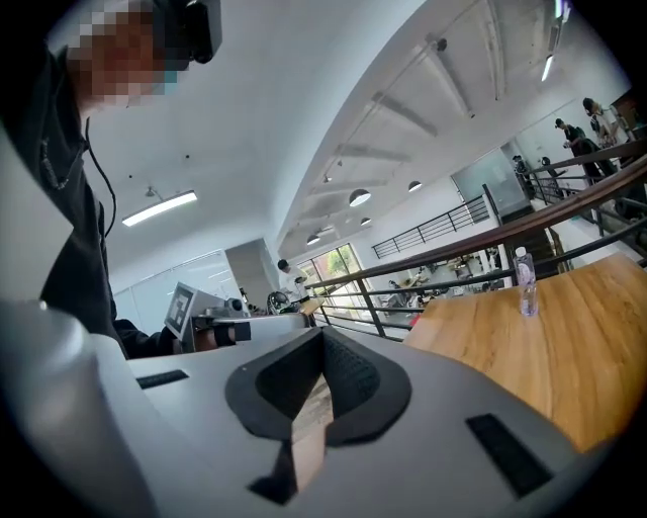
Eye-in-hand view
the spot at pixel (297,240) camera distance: 623 cm
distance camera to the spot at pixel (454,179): 449 cm
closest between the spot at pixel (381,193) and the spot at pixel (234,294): the spot at pixel (234,294)
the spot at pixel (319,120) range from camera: 104 cm
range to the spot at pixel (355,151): 367 cm
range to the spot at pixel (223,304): 19 cm
